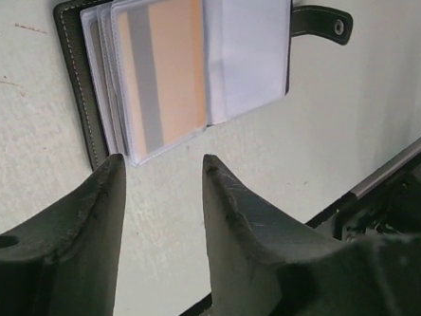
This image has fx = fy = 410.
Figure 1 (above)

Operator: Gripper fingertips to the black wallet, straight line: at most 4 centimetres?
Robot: no
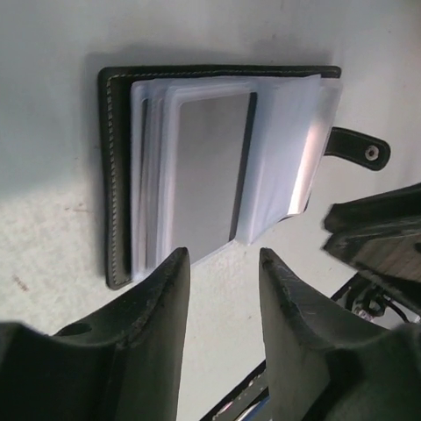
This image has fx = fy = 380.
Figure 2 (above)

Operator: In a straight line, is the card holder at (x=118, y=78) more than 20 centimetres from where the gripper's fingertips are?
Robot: no
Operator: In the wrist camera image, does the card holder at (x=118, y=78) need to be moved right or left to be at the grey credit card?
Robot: right
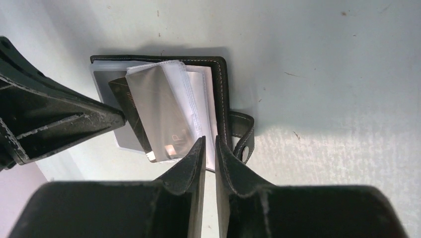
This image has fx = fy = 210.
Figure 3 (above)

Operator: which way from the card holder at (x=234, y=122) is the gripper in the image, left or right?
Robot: left
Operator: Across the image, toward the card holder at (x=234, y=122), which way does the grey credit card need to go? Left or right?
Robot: right
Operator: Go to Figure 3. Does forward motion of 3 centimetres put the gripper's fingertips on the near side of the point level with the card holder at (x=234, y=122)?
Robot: no
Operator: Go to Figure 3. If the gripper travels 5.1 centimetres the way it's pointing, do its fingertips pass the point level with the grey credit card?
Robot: yes
